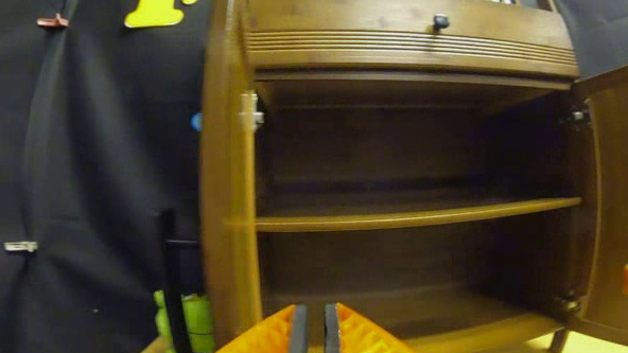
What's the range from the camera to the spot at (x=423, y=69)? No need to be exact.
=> 0.46 m
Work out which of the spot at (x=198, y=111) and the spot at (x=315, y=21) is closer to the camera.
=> the spot at (x=315, y=21)
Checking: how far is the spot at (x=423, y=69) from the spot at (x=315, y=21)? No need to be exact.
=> 0.18 m
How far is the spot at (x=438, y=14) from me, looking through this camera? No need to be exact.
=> 0.43 m
